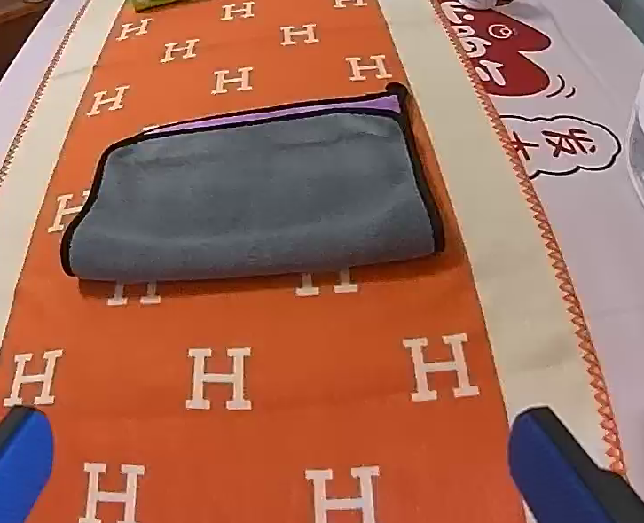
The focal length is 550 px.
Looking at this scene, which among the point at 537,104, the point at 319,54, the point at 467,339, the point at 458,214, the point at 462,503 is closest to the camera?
the point at 462,503

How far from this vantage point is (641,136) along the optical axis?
40.2 centimetres

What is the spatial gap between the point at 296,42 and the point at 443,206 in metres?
0.304

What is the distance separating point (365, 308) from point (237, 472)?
144 millimetres

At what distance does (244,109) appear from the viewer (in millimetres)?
536

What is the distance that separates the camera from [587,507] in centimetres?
8.2

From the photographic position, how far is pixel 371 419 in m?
0.333

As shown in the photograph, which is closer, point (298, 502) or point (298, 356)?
point (298, 502)

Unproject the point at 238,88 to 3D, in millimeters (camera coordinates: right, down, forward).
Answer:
(-89, -187, 561)

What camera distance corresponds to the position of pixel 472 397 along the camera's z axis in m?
0.335

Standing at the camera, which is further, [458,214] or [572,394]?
[458,214]

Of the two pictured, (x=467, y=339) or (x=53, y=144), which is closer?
(x=467, y=339)

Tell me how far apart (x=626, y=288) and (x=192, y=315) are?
331mm

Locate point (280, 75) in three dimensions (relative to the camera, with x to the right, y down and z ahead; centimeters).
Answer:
(-4.3, -20.3, 56.8)

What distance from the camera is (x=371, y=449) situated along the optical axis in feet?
1.054

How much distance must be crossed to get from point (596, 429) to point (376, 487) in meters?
0.148

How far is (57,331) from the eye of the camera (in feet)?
1.282

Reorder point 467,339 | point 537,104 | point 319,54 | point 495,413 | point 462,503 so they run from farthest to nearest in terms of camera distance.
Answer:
1. point 319,54
2. point 537,104
3. point 467,339
4. point 495,413
5. point 462,503

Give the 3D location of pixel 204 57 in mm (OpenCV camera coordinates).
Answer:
(-138, -245, 608)

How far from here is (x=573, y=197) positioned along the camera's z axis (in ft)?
1.410

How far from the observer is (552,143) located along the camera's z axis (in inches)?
18.56

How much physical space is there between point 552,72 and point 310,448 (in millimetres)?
472

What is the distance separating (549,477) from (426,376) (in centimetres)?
25.4
